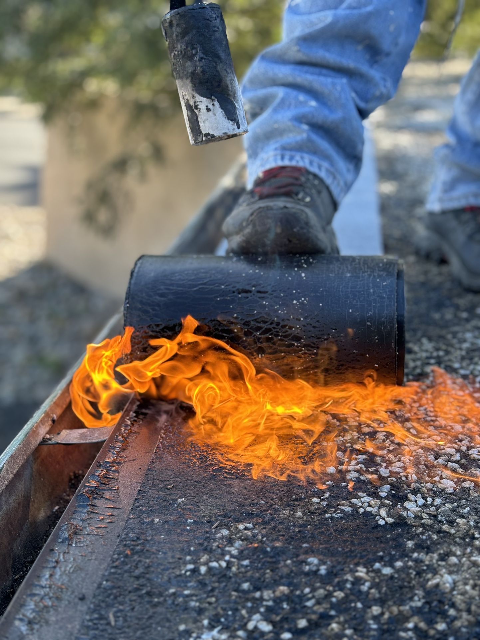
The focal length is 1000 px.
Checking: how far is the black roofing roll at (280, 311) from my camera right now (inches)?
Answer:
47.9 inches.
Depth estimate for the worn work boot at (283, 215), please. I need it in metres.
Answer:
1.251 metres.
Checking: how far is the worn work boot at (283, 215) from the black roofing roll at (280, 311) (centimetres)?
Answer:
12.6 centimetres.
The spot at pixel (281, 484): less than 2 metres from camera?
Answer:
Yes.
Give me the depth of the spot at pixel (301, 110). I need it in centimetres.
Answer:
138.9 centimetres.
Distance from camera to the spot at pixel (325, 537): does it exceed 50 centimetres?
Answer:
Yes.
